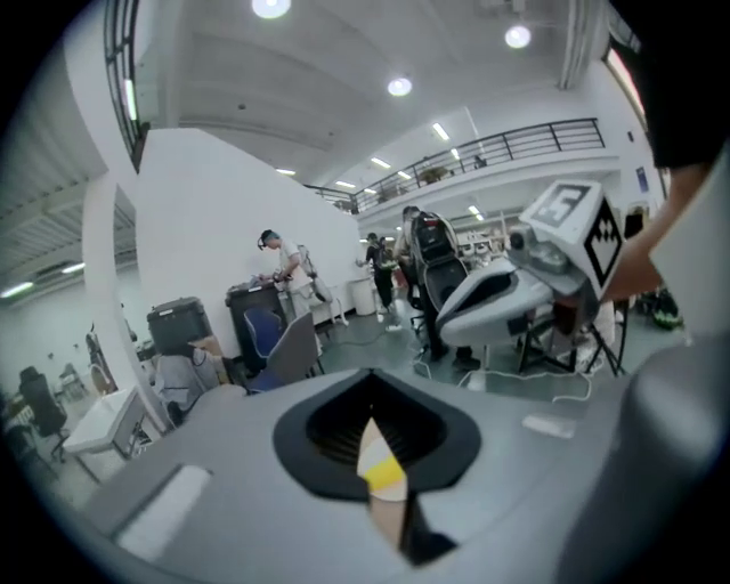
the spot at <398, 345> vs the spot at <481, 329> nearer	spot at <481, 329>
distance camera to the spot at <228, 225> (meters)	2.04
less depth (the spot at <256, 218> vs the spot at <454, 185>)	spot at <256, 218>
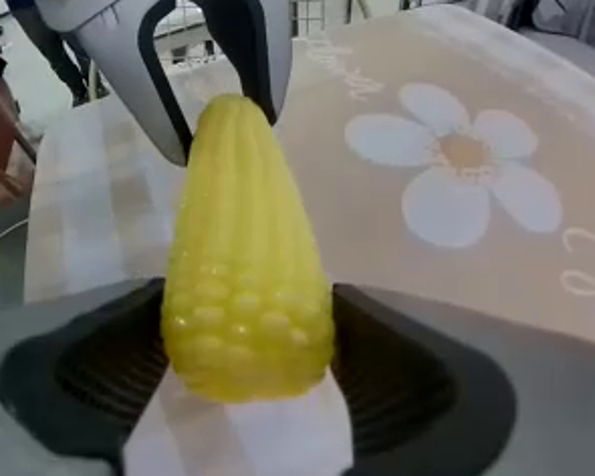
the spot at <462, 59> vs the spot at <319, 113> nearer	spot at <319, 113>
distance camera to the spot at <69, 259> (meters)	0.18
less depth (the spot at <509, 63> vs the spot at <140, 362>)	spot at <140, 362>
